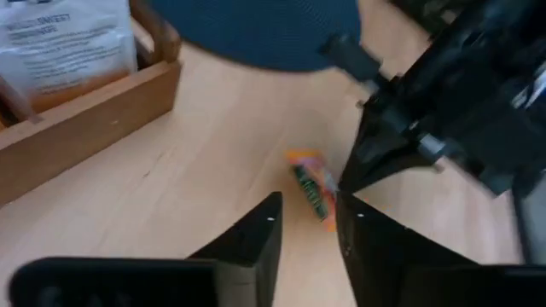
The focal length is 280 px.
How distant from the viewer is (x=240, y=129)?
0.752ft

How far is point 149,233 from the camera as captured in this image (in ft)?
0.54

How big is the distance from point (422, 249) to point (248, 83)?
0.22 metres

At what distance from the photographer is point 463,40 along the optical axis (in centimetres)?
17.9

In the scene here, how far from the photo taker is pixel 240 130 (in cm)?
22.9

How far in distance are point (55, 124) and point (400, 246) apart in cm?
14.8

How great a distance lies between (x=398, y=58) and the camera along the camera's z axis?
41.7 cm

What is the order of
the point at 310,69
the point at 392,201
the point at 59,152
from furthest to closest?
the point at 310,69 > the point at 392,201 > the point at 59,152

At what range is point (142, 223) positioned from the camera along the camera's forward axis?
0.17 meters

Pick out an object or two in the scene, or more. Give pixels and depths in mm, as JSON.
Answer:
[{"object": "orange sachet", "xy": [311, 182], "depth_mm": 237}]

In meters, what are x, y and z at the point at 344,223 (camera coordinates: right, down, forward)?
(0.021, 0.020, 0.084)

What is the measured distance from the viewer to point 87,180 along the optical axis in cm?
16.3

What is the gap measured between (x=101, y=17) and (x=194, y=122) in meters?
0.09

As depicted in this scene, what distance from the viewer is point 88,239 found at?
0.15 m

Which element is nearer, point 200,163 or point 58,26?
point 58,26

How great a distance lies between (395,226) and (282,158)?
0.536ft

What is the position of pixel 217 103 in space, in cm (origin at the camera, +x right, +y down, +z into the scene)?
(-4.8, -4.4, 23.1)

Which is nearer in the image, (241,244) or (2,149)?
(241,244)
